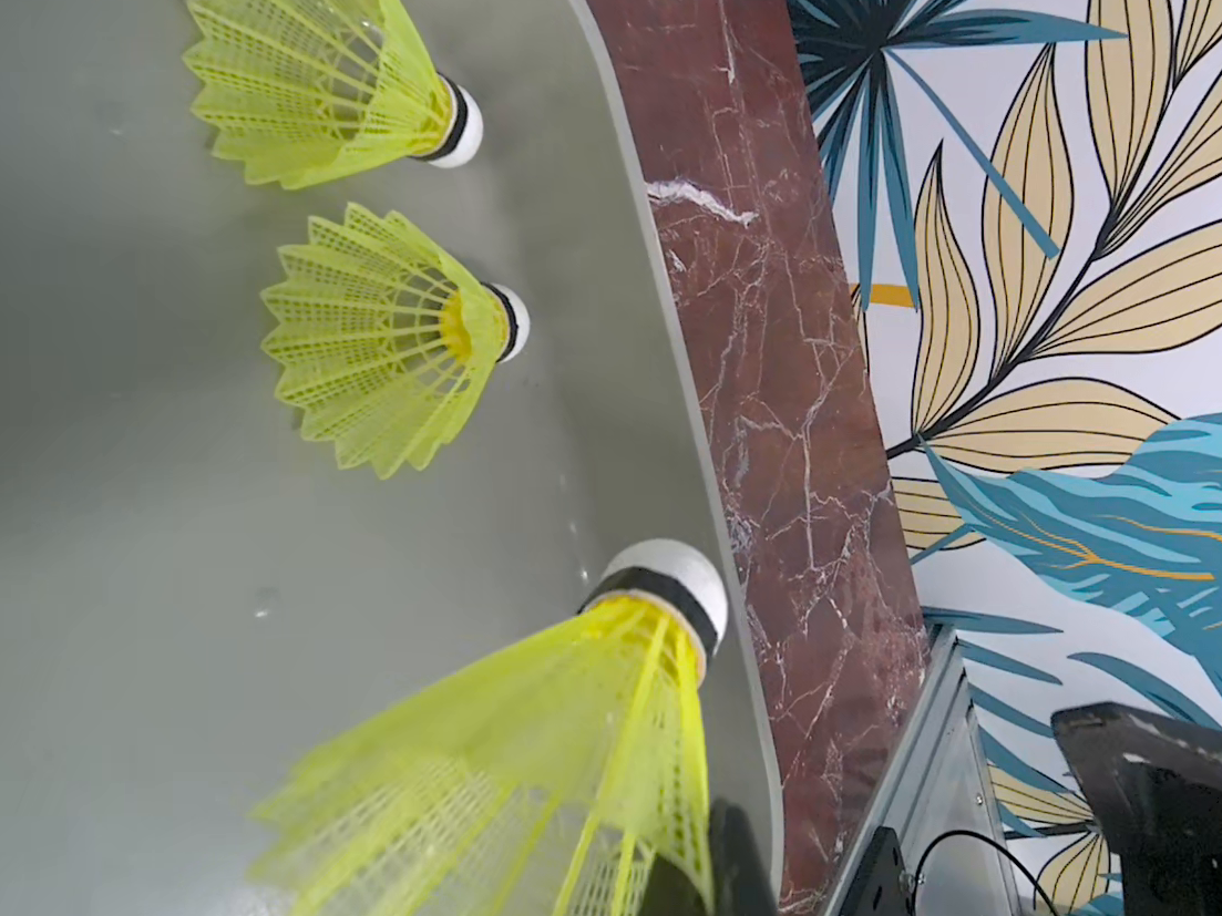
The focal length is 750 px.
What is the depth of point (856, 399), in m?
0.56
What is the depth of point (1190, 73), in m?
0.48
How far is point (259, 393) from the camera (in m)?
0.20
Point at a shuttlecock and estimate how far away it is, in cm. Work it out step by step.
Pixel: (324, 96)
Edge pixels: (217, 129), (400, 4)
Span in the image = √((400 - 217)² + (129 - 4)²) = 222 px
True span ≈ 6.0 cm
Distance = focal length · true span / span in the image = 750 · 6.0 / 222 = 20.3 cm
